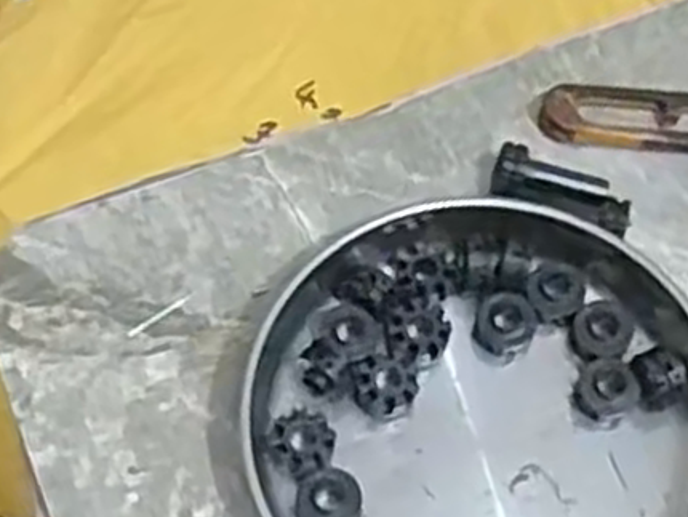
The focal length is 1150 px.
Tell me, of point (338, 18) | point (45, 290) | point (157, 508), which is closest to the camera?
point (157, 508)

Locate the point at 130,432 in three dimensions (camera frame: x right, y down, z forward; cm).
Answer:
(-6.5, 5.3, 35.3)

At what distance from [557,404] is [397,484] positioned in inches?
2.25

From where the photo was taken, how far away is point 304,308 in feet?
1.192

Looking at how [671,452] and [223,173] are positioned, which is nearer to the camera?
[671,452]

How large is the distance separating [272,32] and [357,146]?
50.7 centimetres

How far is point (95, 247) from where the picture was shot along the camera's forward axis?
385 millimetres

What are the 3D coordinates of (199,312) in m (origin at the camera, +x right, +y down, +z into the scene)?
(-0.046, 0.018, 0.372)

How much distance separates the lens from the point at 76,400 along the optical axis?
1.176ft

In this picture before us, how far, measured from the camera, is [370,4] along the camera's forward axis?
2.883 ft

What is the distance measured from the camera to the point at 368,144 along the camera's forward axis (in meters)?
0.403

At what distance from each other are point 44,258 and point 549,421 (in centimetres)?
17.2

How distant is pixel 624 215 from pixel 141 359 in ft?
0.535

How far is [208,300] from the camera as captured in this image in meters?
0.373

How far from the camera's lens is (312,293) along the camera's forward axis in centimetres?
36.4

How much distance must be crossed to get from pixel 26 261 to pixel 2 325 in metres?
0.023

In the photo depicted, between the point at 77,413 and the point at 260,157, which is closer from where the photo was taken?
the point at 77,413

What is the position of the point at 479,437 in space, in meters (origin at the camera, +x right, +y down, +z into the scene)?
(0.042, 0.055, 0.351)

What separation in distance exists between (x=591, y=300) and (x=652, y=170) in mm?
62

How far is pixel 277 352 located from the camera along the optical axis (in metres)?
0.359

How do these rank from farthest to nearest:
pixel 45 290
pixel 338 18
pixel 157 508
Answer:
pixel 338 18, pixel 45 290, pixel 157 508

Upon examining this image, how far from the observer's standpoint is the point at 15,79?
3.014 ft
